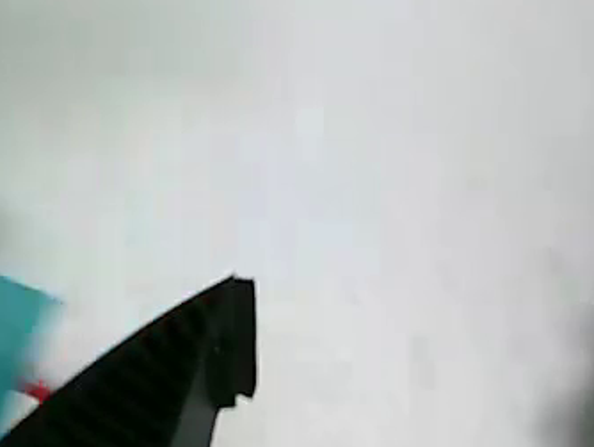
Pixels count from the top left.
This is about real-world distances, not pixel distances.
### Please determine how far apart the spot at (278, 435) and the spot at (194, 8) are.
approx. 4.9 in

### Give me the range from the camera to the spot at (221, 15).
approx. 8.9 in

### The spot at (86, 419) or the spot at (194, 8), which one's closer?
the spot at (86, 419)

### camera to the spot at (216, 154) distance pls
approx. 9.0 in

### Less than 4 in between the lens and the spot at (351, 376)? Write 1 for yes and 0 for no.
0

